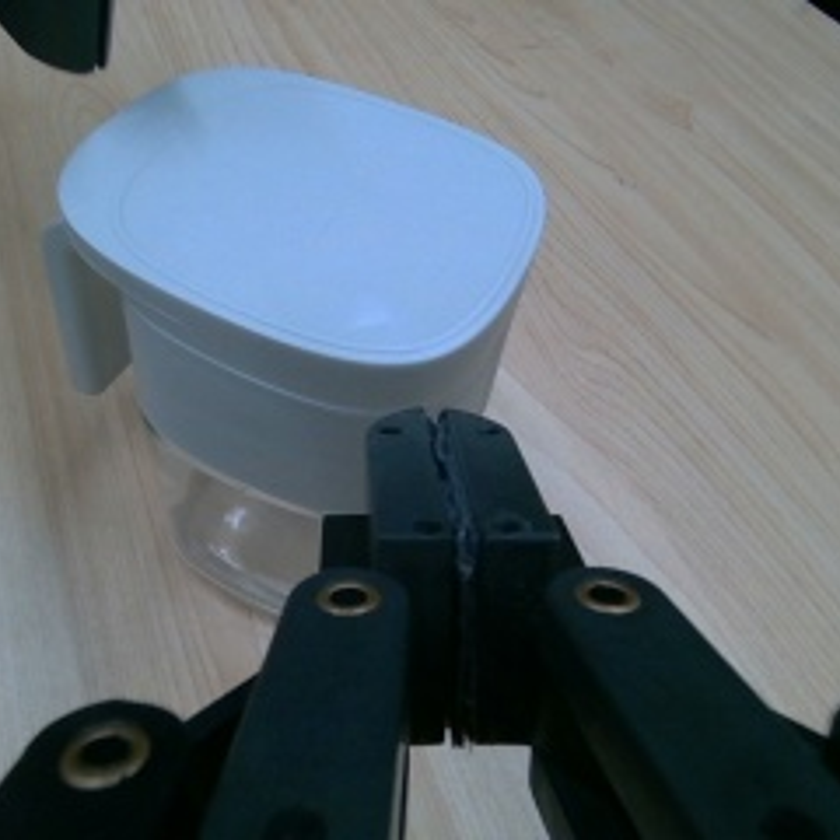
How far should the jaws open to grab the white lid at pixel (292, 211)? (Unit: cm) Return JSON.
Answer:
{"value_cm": 8.5}
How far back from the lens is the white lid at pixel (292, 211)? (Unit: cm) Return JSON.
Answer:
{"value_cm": 14.0}
